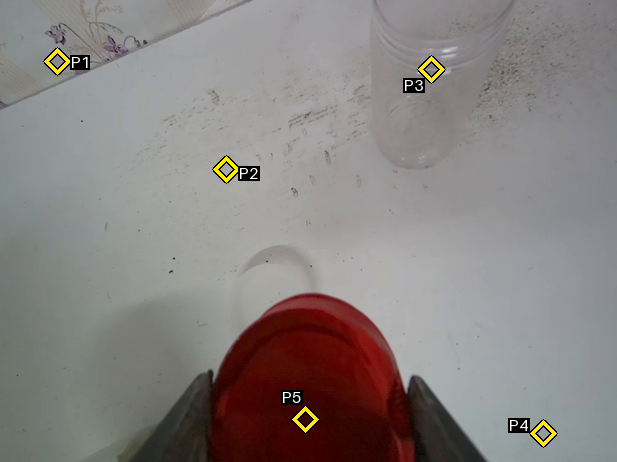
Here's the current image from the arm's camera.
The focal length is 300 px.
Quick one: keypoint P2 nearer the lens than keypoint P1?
Yes
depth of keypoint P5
Close to 0.082 metres.
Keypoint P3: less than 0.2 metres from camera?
Yes
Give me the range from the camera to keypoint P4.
Roughly 0.182 metres from the viewpoint.
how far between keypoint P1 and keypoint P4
Close to 0.582 metres.
